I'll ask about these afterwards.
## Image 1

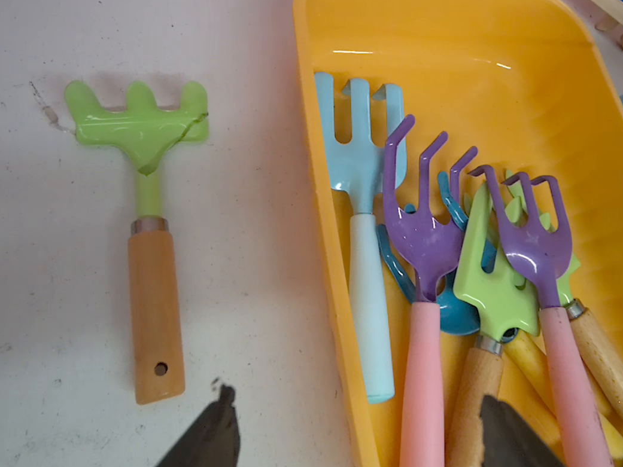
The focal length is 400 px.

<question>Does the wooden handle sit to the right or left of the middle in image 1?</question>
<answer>left</answer>
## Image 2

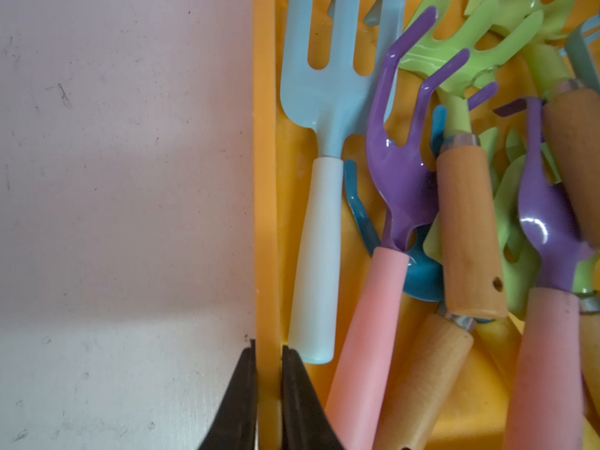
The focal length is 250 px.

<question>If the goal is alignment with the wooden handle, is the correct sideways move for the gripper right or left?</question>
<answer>right</answer>
